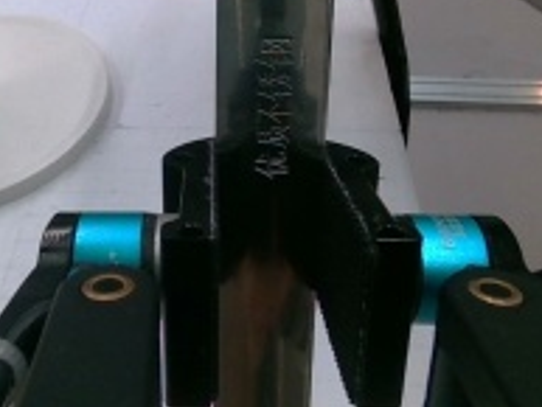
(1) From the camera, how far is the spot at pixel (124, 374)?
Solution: About 2.2 inches.
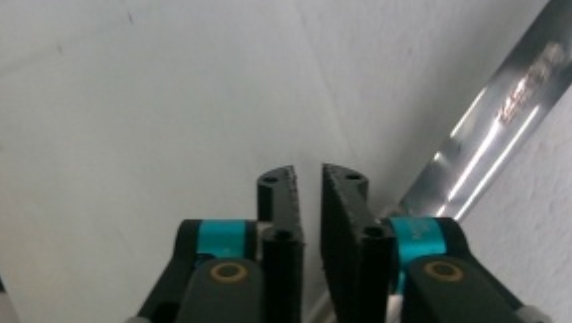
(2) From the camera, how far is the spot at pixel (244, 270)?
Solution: About 2.5 inches.
